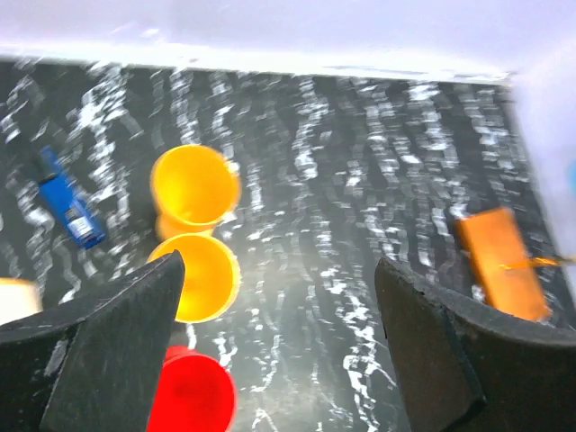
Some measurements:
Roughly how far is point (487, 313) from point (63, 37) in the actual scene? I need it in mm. 615 mm
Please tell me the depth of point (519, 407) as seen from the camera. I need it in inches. 2.4 in
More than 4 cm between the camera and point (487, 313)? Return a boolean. true
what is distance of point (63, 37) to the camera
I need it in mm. 496 mm
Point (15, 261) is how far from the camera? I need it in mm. 423 mm
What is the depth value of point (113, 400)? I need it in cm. 9.0 cm
